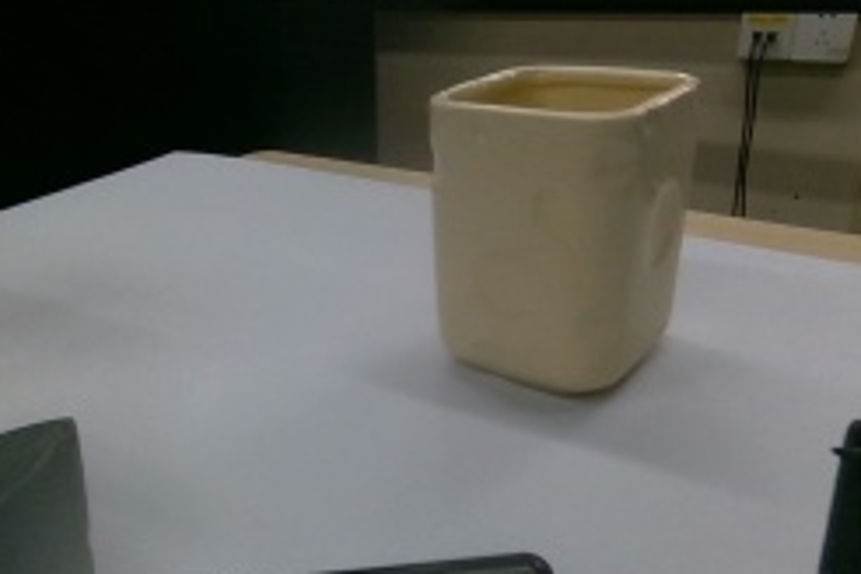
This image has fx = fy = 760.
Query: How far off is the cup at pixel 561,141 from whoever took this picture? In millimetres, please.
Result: about 245 mm
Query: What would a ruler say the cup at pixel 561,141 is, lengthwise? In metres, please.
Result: about 0.134 m
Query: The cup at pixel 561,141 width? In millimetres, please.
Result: about 93 mm
